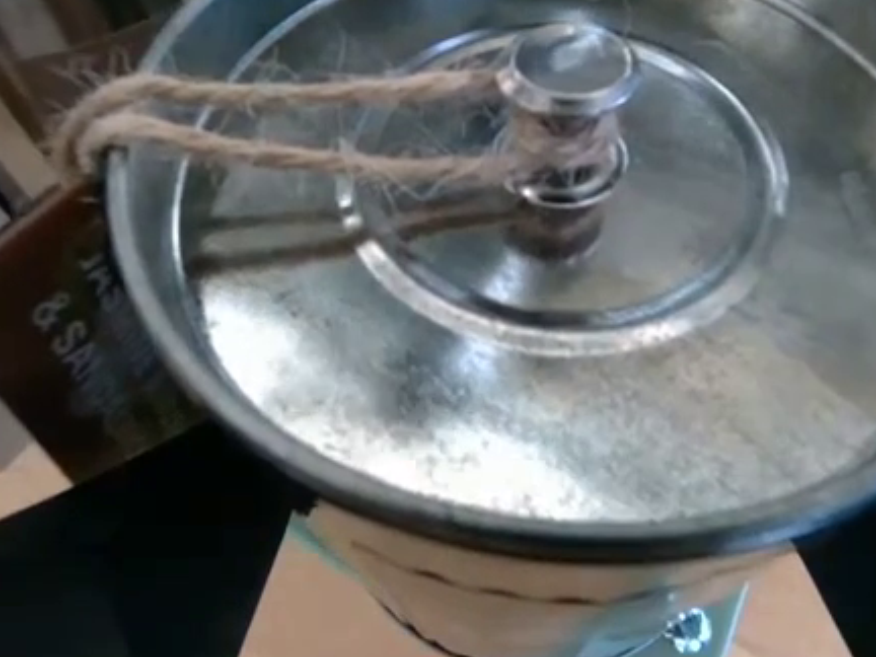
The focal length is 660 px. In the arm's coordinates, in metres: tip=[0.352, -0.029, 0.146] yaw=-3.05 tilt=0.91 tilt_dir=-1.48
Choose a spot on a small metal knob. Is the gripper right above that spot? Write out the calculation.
Small metal knob: pixel (690, 641)
Spot straight below the gripper: (501, 579)
Error right in the picture ≈ 0.068 m
Error up in the picture ≈ -0.022 m
Picture right, in the arm's axes = (cos(yaw), sin(yaw)) = (cos(-3.05), sin(-3.05)) = (-0.996, -0.091)
Picture up, in the arm's axes = (-sin(yaw), cos(yaw)) = (0.091, -0.996)
Move = error right × picture right + error up × picture up = 0.068 × (-0.996, -0.091) + (-0.022) × (0.091, -0.996) = (-0.070, 0.016) m
New position = tip + move = (0.352, -0.029) + (-0.070, 0.016) = (0.282, -0.013) m
Length of the move = √((-0.070)² + 0.016²) = 0.072 m
Lined up (within 0.02 m)? 0.072 ≥ 0.02, so no
